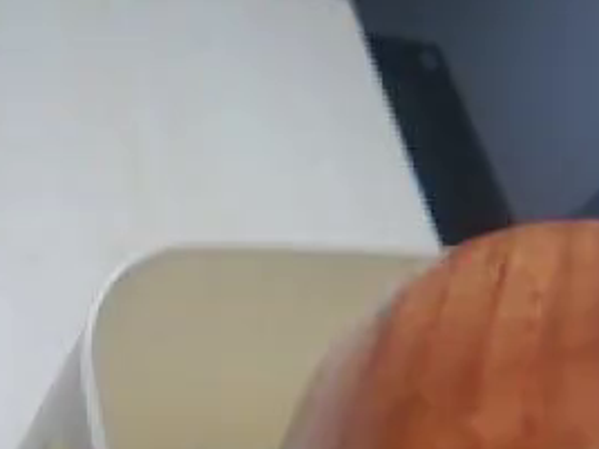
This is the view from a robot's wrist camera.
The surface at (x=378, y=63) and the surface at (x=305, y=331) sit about 29.5 inches from each other.
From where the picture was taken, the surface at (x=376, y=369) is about 4.0 inches away.
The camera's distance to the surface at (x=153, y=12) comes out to 26.8 inches.
